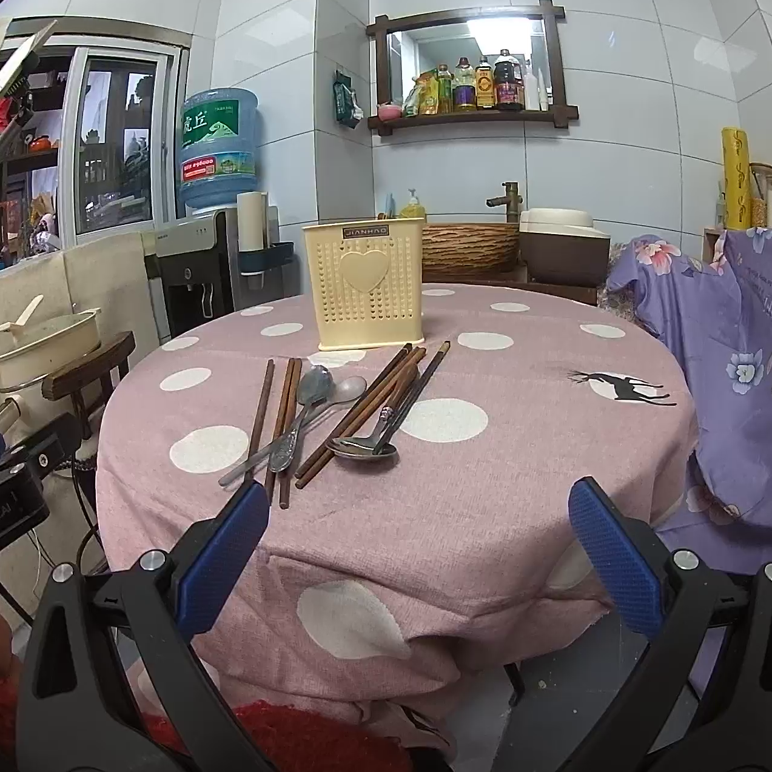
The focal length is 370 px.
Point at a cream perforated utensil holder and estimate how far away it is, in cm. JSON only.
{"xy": [364, 267], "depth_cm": 41.6}
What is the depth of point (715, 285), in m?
0.694
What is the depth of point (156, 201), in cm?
93.4
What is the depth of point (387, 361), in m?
0.408
